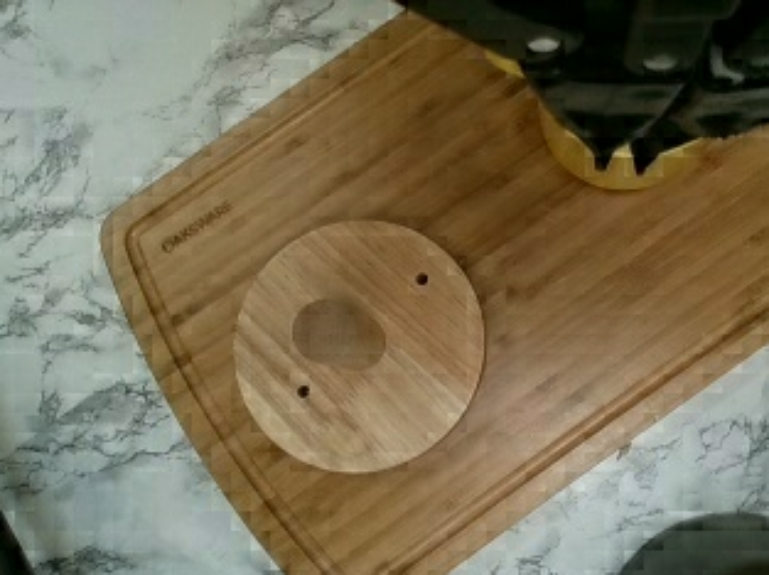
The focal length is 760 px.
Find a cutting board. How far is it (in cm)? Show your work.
Location: (642, 305)
Edge pixels: (348, 52), (627, 441)
Span in the image = √((627 − 348)² + (441 − 52)²) = 479 px
Actual span ≈ 29.5 cm
Depth = focal length × actual span ÷ span in the image = 760 × 29.5 ÷ 479 = 46.8 cm
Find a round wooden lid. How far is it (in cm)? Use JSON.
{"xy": [359, 345], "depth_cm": 37.7}
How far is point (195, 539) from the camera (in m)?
0.46
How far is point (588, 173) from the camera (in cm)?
43.7
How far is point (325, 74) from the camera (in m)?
0.48
